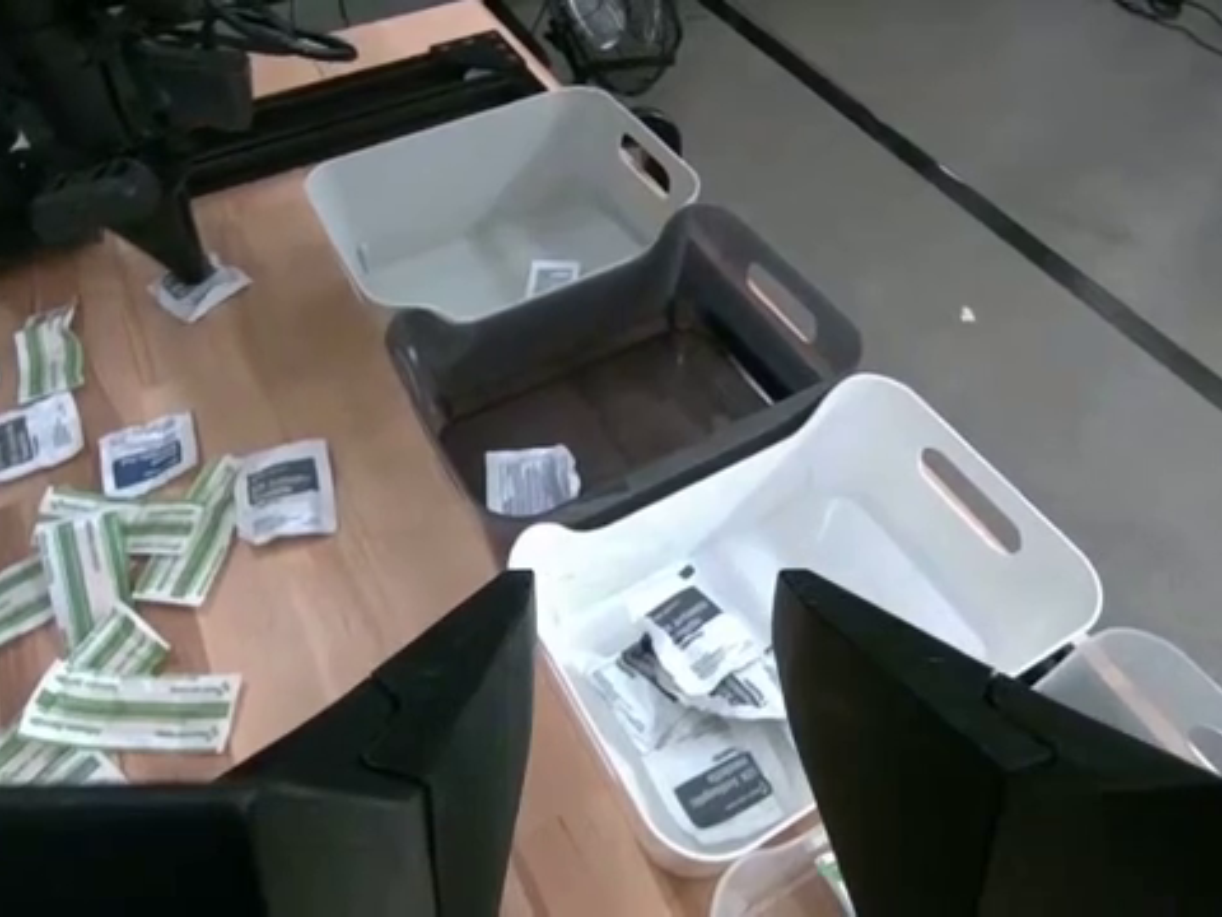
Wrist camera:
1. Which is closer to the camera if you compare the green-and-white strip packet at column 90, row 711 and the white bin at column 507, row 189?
The green-and-white strip packet is nearer.
